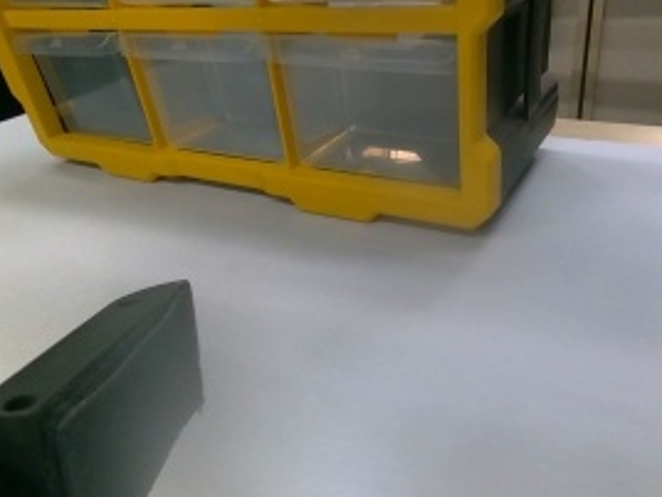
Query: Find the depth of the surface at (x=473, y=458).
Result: It's 17.6 cm away.
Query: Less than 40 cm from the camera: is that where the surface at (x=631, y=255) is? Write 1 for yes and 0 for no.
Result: 1
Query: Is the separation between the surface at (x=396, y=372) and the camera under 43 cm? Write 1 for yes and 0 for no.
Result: 1
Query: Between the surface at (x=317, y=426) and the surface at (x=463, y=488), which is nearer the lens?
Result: That's the surface at (x=463, y=488).
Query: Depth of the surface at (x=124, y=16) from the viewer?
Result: The depth is 36.2 cm.
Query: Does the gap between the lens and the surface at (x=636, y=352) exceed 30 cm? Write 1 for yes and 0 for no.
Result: 0
